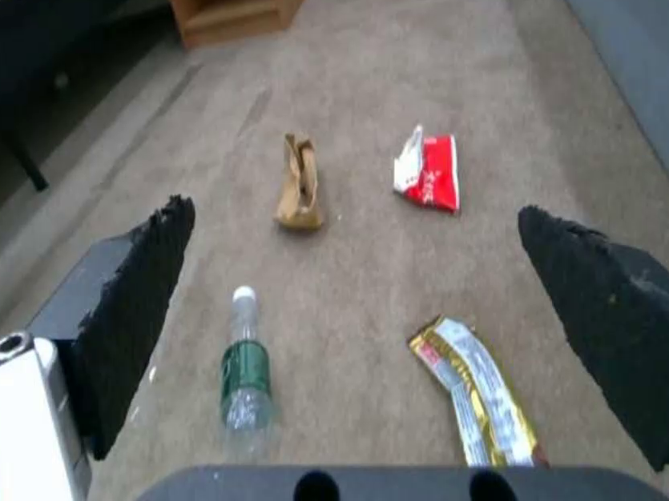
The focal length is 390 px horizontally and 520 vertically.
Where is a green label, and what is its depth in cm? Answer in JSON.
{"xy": [245, 374], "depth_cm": 43.8}
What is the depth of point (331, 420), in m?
0.449
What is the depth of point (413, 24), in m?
1.092
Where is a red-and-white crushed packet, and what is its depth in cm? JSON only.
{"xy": [428, 172], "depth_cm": 65.1}
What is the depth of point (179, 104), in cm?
113.1
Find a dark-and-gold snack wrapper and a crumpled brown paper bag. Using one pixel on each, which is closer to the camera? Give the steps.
Dark-and-gold snack wrapper: pixel (476, 390), depth ≈ 39.4 cm
Crumpled brown paper bag: pixel (298, 182), depth ≈ 64.8 cm
Comparison: 39.4 < 64.8
Answer: dark-and-gold snack wrapper
